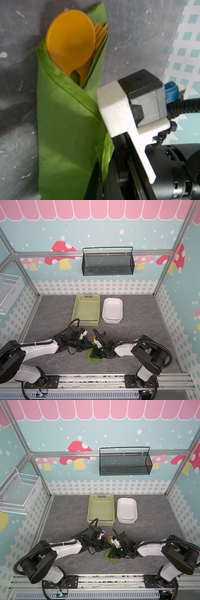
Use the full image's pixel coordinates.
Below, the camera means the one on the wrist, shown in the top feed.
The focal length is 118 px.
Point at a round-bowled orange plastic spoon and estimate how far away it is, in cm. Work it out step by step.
Position in the image: (70, 36)
Edges: (54, 20), (88, 59)
Size in pixels = √((88 - 54)² + (59 - 20)²) = 52 px
Actual size ≈ 4.2 cm
Depth = focal length × actual size / size in pixels = 118 × 4.2 / 52 = 9.5 cm
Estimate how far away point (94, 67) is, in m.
0.127
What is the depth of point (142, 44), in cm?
24.5
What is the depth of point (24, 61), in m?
0.084
